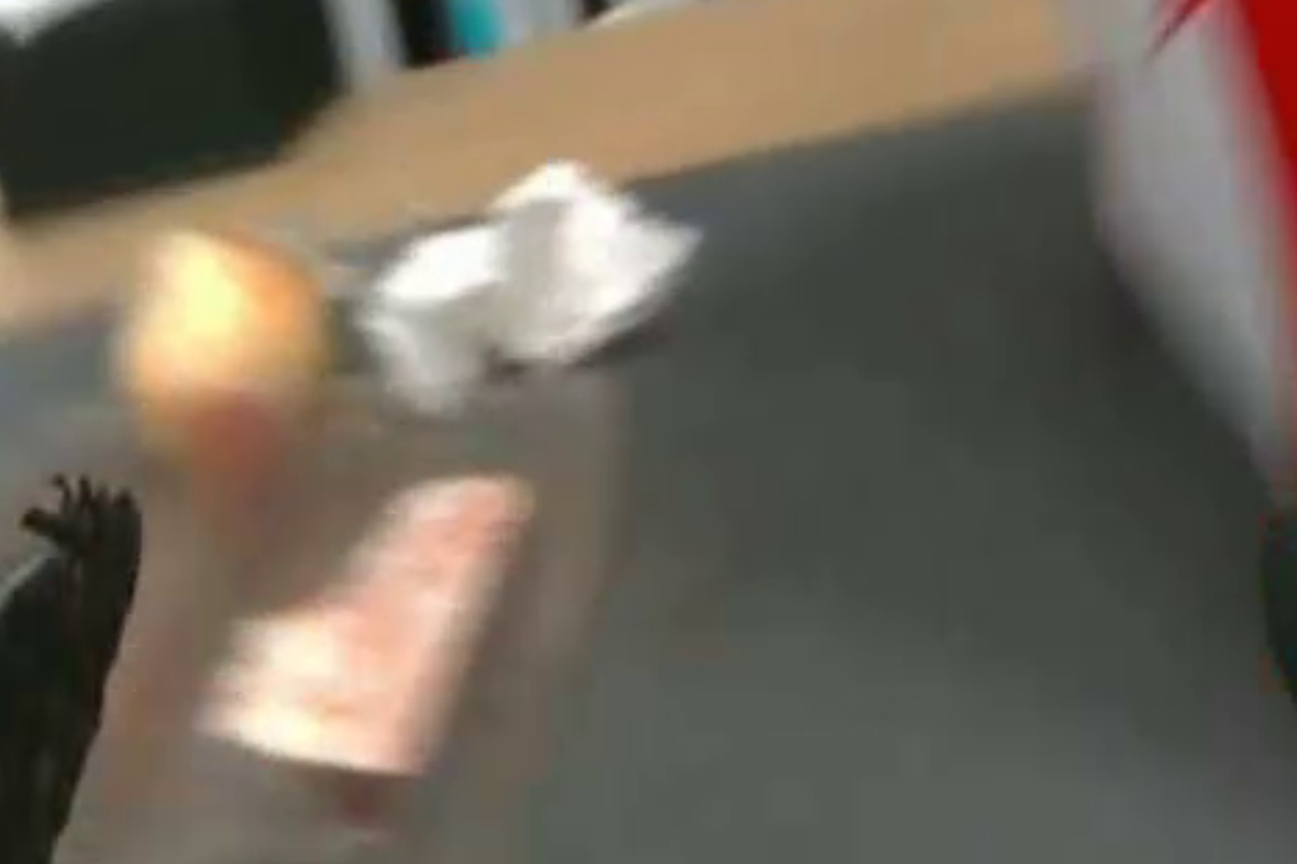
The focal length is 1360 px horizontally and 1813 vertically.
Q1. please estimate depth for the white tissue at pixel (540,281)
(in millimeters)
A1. Around 453 mm.

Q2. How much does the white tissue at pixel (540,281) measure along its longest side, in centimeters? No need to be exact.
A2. Around 10 cm.

